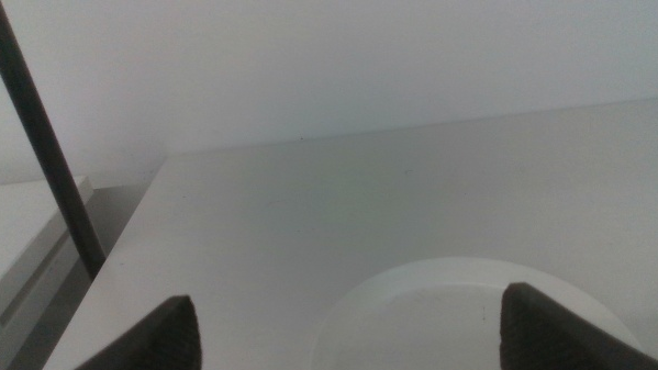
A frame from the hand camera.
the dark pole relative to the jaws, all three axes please Estimate: 243 millimeters left, 33 millimeters up and 277 millimeters forward.
